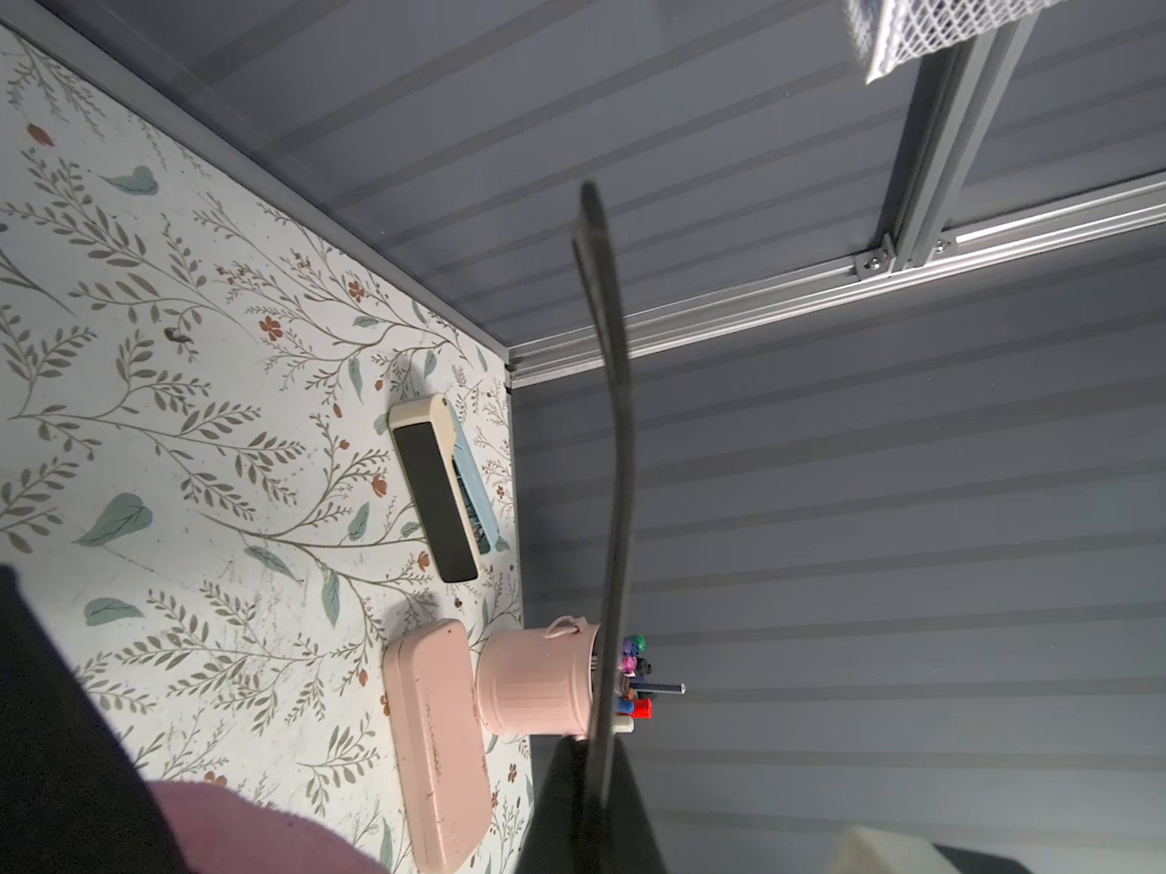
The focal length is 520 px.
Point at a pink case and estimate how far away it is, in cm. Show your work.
Pixel: (426, 662)
Endpoints: (397, 754), (482, 742)
Span in pixels = sqrt((482 - 397)^2 + (754 - 742)^2) = 86 px
Physical span ≈ 6.9 cm
Depth = focal length * physical span / span in pixels = 520 * 6.9 / 86 = 41.7 cm
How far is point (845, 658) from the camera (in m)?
0.52
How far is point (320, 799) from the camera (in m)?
0.32
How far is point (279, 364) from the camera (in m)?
0.34
